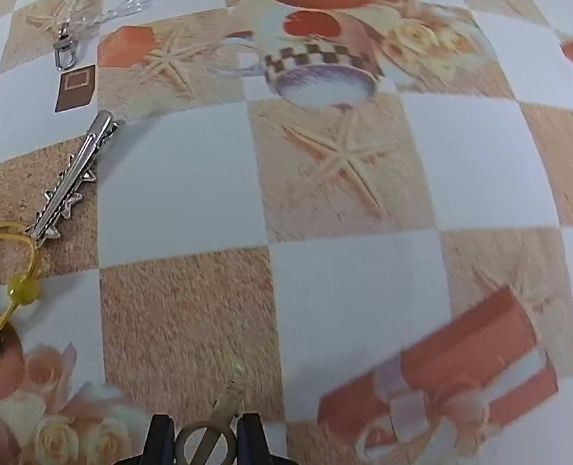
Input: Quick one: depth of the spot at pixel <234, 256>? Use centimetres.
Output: It's about 14.9 centimetres away.
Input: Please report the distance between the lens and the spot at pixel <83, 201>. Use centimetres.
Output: 15.5 centimetres from the camera.
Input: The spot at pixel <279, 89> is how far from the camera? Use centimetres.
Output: 17.0 centimetres or so.
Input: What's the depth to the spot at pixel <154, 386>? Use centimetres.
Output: The depth is 13.4 centimetres.
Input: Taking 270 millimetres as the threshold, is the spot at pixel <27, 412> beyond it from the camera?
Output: No.
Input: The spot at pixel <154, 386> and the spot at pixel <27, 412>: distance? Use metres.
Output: Approximately 0.060 metres.
